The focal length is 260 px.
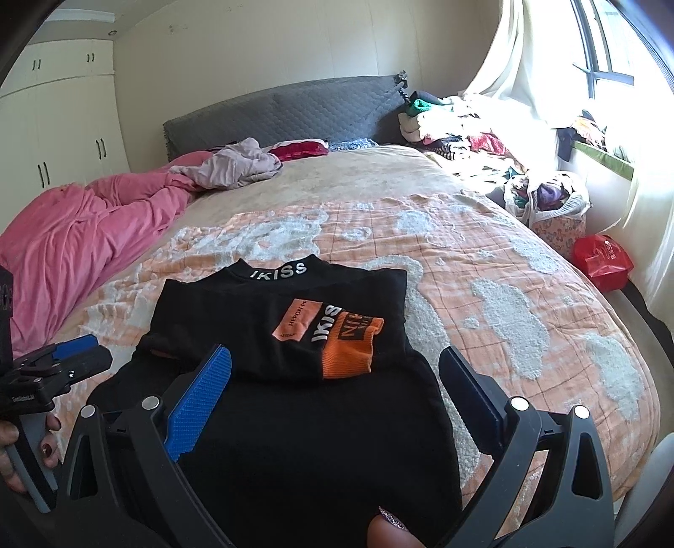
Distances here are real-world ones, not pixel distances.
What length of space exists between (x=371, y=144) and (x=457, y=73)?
1.181 metres

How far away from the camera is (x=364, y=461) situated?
169 mm

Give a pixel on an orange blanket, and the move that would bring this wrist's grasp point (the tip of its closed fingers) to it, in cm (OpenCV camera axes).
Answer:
(485, 261), offset (25.7, -6.2, 26.1)

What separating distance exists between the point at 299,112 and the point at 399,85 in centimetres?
85.3

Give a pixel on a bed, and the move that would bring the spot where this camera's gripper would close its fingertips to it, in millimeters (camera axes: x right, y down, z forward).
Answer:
(371, 177), offset (139, -417, 810)

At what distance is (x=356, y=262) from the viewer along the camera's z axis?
1.449 feet

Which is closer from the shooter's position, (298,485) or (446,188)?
(298,485)

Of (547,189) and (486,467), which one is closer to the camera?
(486,467)

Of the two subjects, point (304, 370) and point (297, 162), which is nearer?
point (304, 370)

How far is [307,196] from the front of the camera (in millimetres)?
819

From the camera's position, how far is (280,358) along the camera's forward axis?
0.261 m

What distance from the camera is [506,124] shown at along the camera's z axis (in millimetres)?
1238

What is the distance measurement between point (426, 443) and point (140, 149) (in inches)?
126.14

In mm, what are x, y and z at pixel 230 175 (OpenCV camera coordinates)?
(-503, -488, 1105)

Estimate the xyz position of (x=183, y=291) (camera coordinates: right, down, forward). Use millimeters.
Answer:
(-246, 24, 369)

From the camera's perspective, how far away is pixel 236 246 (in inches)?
21.64

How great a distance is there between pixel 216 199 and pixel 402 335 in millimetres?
1048

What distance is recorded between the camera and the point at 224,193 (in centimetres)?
109.4

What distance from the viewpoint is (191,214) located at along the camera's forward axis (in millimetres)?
897
